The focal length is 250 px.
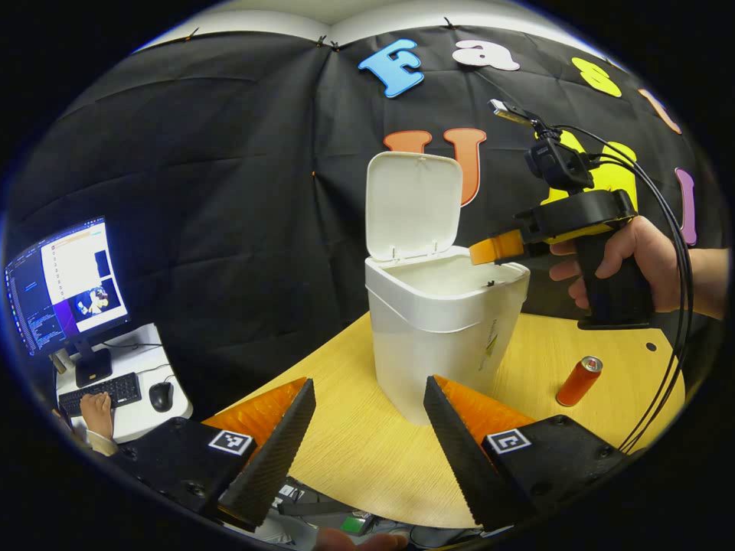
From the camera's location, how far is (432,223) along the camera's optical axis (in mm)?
414

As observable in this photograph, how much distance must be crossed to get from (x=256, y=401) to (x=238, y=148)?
82.3 cm

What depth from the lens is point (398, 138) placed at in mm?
661

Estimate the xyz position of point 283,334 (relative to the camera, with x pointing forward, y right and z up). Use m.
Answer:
(0.884, -0.326, -0.258)

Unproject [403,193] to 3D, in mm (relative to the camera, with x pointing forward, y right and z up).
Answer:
(361, 55, 147)

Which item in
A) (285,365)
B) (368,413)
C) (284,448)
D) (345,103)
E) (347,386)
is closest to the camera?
(284,448)

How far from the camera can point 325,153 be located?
745 mm

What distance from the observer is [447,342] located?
25.5 centimetres

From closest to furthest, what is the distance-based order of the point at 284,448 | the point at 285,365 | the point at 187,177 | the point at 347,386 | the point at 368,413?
the point at 284,448 < the point at 368,413 < the point at 347,386 < the point at 187,177 < the point at 285,365

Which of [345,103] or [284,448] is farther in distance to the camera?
[345,103]

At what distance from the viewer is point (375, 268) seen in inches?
13.11

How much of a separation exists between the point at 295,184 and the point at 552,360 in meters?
0.971

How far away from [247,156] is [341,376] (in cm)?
77.2

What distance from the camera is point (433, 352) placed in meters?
0.262

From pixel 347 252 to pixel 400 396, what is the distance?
623 millimetres

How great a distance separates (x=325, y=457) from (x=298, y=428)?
29.6 cm

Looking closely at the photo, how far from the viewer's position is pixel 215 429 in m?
0.063

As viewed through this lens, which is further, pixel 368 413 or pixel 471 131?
pixel 471 131

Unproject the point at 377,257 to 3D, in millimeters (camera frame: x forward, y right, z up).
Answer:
(388, 15, 33)

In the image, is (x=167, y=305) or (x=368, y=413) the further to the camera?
(x=167, y=305)

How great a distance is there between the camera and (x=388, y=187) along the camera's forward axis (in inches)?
13.63

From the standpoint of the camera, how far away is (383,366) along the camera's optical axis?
1.264 ft

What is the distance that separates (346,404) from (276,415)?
35.9 cm
